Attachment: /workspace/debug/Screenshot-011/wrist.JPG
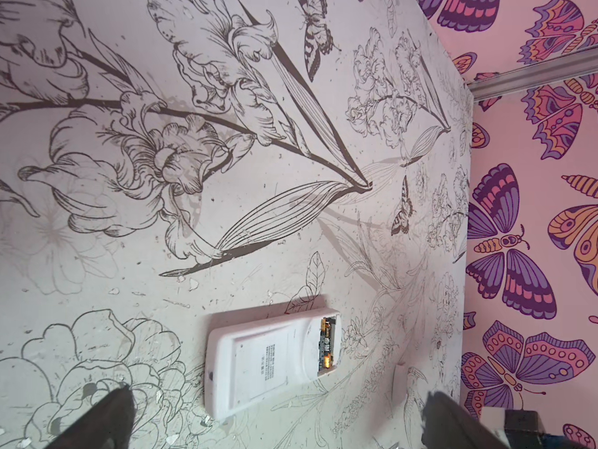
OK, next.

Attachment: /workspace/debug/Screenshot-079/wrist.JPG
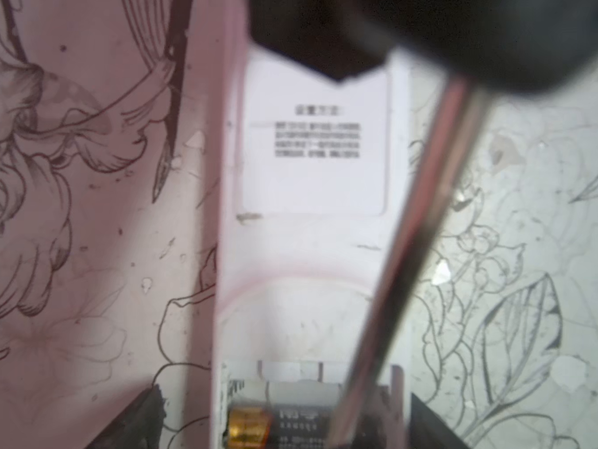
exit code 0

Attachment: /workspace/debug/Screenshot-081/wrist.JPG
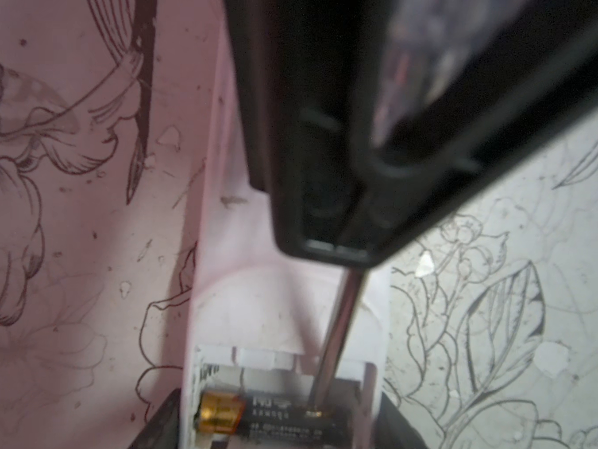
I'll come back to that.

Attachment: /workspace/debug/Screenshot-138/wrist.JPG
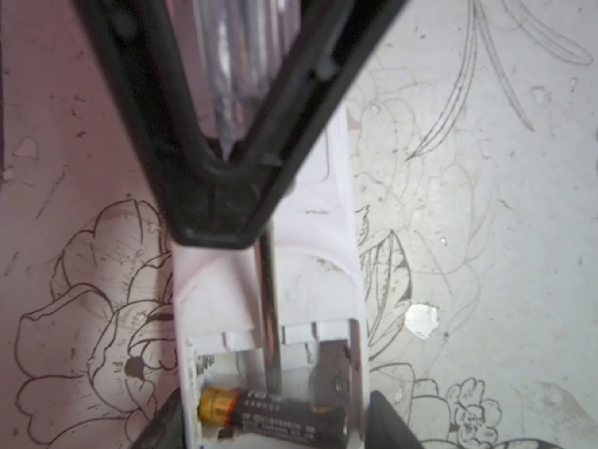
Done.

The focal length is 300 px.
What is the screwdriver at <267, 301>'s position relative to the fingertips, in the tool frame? 2 mm to the left, 39 mm up and 2 mm forward
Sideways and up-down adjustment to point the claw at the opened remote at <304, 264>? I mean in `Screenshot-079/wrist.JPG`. 9 mm to the right and 44 mm up
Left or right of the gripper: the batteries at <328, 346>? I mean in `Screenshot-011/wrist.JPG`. Right
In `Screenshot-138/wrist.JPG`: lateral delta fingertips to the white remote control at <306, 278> 9 mm to the right
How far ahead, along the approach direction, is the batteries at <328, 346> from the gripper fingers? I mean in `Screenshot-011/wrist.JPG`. Approximately 150 mm
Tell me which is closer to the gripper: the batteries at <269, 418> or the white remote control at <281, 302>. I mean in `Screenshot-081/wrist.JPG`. The batteries
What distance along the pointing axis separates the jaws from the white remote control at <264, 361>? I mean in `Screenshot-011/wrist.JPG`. Approximately 101 mm
